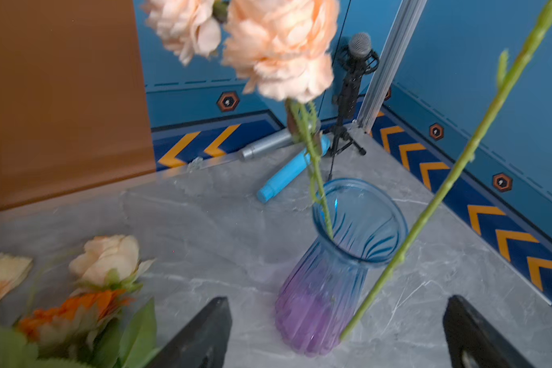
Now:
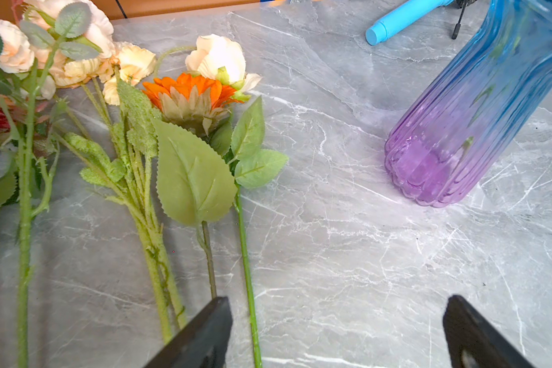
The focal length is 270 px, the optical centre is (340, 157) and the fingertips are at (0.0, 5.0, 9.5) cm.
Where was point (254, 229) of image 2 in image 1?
out of view
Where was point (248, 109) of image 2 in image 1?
[139, 311]
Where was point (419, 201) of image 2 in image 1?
[308, 352]
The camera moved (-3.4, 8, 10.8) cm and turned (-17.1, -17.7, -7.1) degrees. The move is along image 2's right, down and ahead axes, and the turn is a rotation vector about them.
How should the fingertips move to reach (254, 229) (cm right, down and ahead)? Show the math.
Same point in image 1: out of view, so can't triangulate
Depth by eye: about 27.2 cm
Right of the camera: about -8.7 cm
Down from the camera: about 6.7 cm
Offset = (right, down, depth) - fingertips = (-8.7, 6.7, 27.2) - (0.0, 5.0, 9.5) = (-8.7, 1.7, 17.7) cm
If I closed now, would that point be between the fingertips? no
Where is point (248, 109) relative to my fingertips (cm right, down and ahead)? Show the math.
Same point in image 1: (139, 311)
Lens distortion: small, but non-square pixels can throw off triangulation
Depth by eye: about 27.4 cm
Right of the camera: about -9.3 cm
Down from the camera: about -4.6 cm
Offset = (right, down, depth) - fingertips = (-9.3, -4.6, 27.4) - (0.0, 5.0, 9.5) = (-9.3, -9.6, 17.9) cm
If I closed now, would that point be between the fingertips? no
